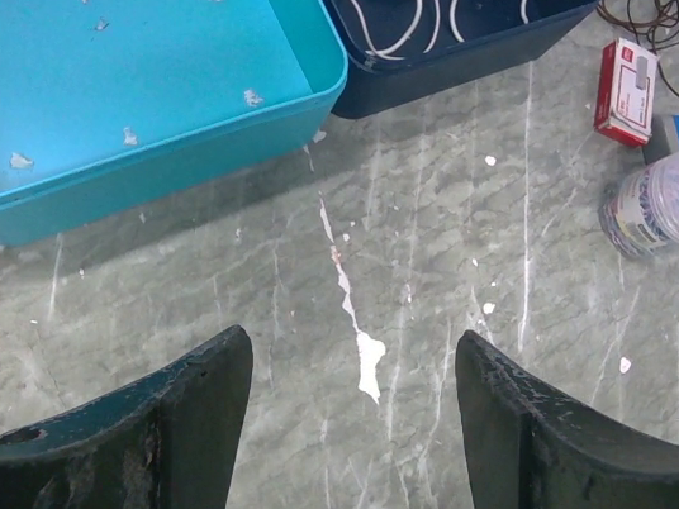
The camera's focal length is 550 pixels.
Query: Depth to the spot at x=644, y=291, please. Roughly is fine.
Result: 14 inches.
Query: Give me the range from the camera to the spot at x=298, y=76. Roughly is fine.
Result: 12 inches.
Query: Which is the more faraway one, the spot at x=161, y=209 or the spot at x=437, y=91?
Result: The spot at x=437, y=91.
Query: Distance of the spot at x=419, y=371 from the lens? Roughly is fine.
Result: 12 inches.
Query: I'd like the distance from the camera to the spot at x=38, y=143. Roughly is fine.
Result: 11 inches.
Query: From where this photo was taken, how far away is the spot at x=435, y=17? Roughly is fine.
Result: 14 inches.
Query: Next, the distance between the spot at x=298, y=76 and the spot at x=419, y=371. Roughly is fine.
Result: 7 inches.
